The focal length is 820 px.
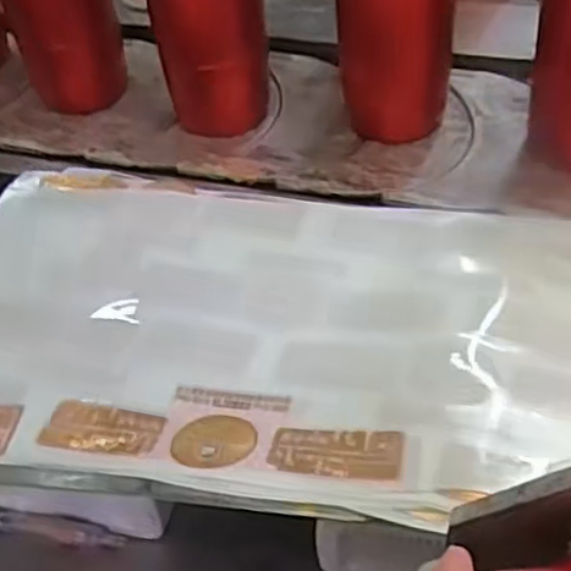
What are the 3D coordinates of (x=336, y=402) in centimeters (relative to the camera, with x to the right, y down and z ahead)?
(2.5, 5.7, 39.4)

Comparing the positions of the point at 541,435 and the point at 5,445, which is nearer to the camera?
the point at 541,435

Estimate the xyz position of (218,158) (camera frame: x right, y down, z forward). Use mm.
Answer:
(-50, -93, 609)

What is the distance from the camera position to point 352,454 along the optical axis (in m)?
0.369

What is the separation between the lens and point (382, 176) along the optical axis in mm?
580

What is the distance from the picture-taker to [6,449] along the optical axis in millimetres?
397

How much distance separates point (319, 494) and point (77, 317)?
185 mm

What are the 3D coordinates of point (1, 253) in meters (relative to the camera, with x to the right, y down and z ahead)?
(-0.172, -0.019, 0.501)

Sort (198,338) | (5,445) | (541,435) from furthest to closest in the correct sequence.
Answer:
1. (198,338)
2. (5,445)
3. (541,435)

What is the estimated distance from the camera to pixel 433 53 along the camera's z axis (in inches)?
22.88

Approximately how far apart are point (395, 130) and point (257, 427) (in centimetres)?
30.1

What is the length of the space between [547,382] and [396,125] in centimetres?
27.6

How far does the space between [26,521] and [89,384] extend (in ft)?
0.251

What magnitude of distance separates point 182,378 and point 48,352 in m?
0.079

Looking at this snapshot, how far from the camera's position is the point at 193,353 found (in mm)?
435

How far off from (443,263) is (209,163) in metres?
0.221

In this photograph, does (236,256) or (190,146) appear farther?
(190,146)

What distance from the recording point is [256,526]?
0.401 meters

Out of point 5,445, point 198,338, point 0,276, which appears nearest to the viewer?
point 5,445

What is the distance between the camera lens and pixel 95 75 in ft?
2.180

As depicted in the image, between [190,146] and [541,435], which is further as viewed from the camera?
[190,146]

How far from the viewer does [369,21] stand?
56.0cm

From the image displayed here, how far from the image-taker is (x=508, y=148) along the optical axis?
0.596 meters
